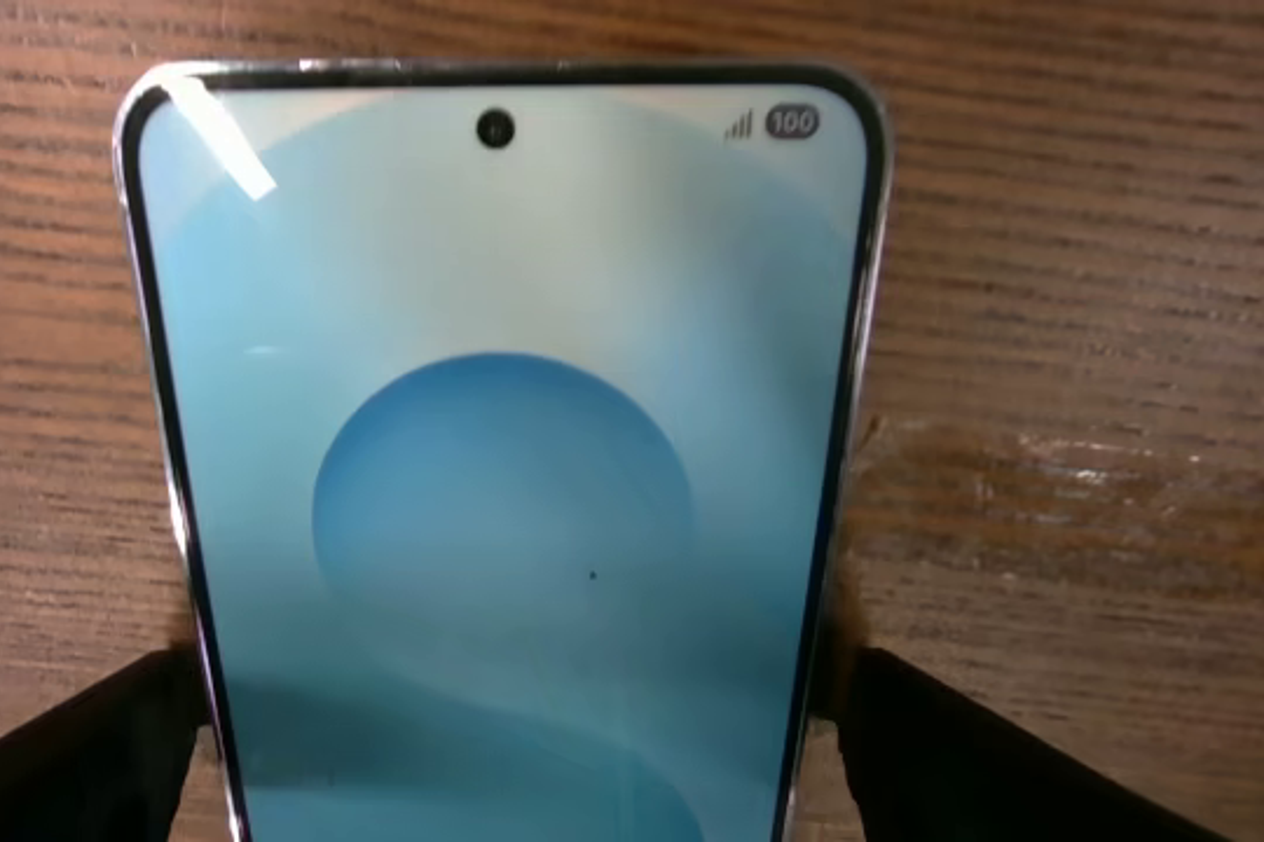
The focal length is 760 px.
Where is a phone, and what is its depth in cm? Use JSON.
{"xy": [506, 272], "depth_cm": 7.5}
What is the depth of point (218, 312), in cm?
7.6
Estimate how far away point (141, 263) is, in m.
0.077
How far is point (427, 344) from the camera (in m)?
0.077
